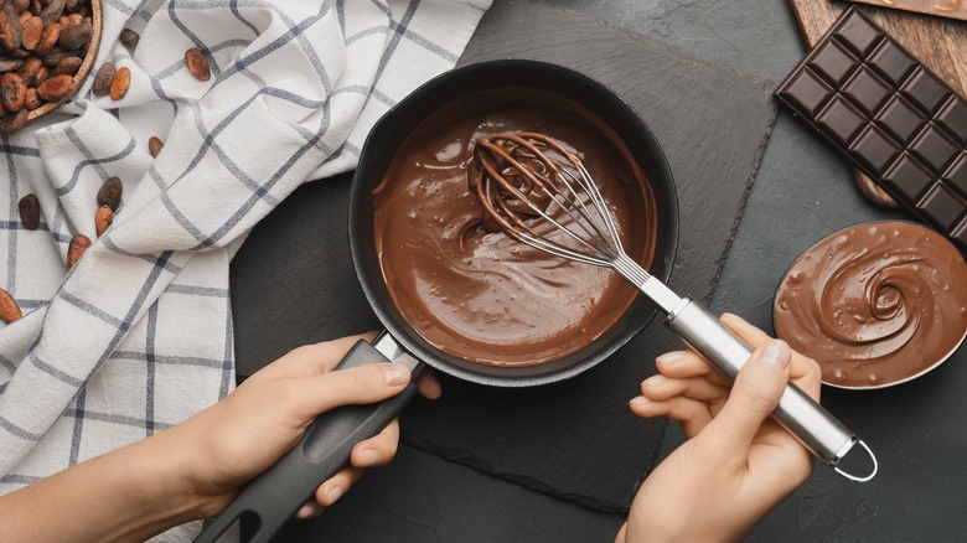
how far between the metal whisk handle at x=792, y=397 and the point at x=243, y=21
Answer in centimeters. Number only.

38.5

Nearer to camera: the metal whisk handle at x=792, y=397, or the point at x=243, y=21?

metal whisk handle at x=792, y=397

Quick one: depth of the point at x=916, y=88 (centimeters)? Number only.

74.1

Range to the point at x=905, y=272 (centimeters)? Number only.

71.2

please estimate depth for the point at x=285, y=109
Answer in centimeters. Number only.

71.6

